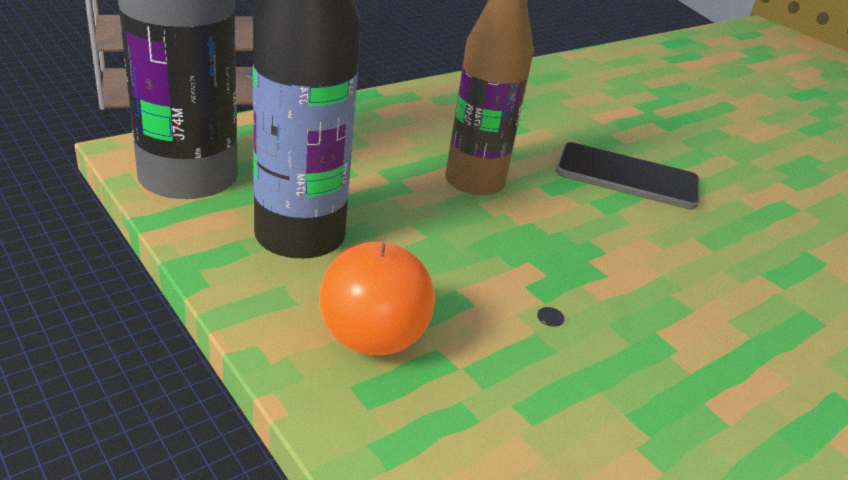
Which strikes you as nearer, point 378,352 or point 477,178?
point 378,352

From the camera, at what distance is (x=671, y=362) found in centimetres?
57.0

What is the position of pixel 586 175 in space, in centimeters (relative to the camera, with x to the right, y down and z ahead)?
(16.4, -6.5, 77.2)

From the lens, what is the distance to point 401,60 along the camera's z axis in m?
2.849

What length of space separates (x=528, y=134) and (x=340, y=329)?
0.423m

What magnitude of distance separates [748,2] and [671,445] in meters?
3.475

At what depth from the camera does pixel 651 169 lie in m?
0.800

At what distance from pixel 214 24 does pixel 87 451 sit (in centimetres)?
97.0

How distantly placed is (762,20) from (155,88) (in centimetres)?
109.3

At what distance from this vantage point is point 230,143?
66.8 centimetres

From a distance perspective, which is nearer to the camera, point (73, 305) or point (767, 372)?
point (767, 372)

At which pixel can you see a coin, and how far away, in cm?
(550, 316), 59.3 cm

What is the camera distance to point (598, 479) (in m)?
0.474

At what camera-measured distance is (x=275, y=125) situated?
0.552 m

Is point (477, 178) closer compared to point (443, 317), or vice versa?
point (443, 317)

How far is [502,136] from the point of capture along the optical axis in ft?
2.292

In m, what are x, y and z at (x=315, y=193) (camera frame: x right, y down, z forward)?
(-0.083, -0.035, 0.585)

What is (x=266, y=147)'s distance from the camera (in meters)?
0.568
